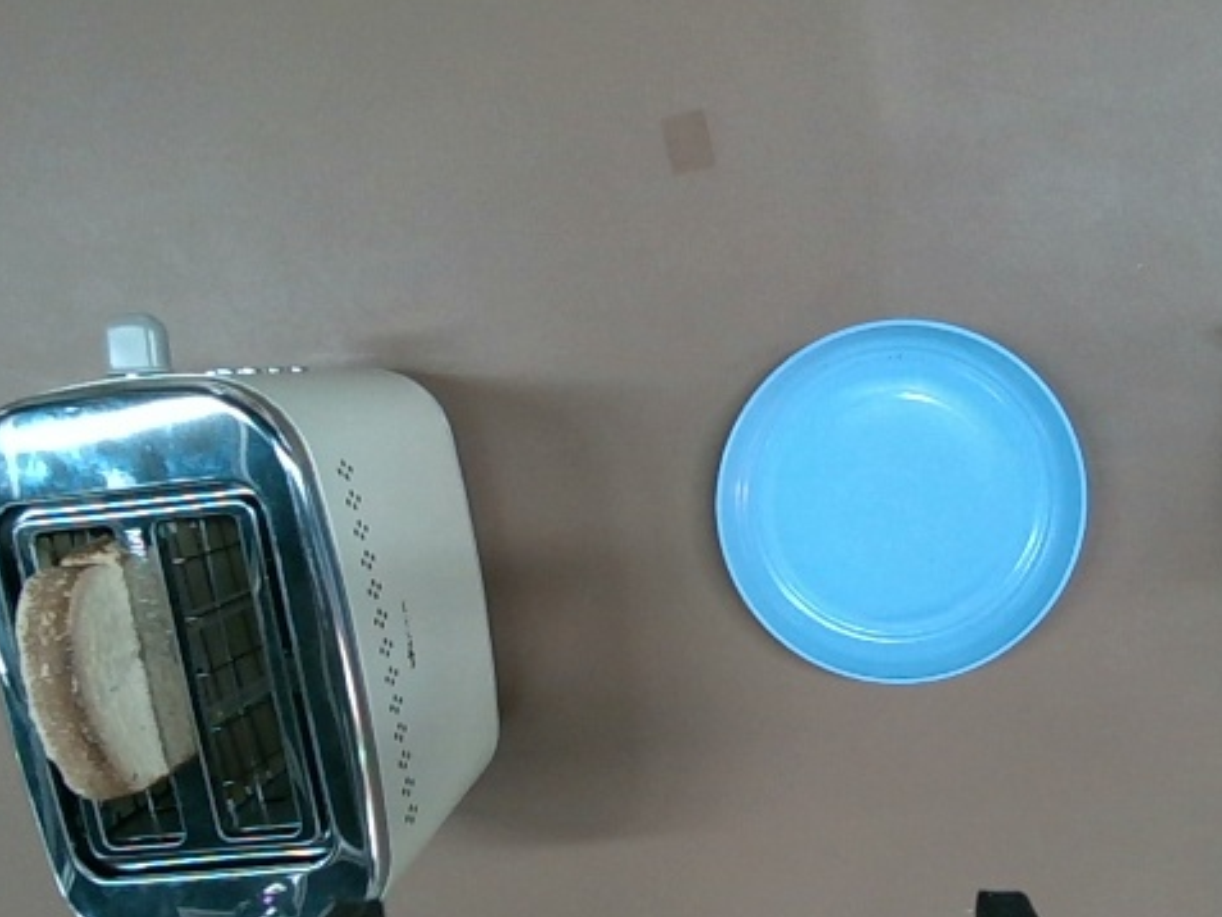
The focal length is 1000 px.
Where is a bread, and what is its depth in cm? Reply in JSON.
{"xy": [108, 692], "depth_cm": 37.9}
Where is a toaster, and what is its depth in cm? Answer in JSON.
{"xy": [290, 500], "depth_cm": 39.1}
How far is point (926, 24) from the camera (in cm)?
51.3
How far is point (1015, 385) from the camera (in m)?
0.529
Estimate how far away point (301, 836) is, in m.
0.422
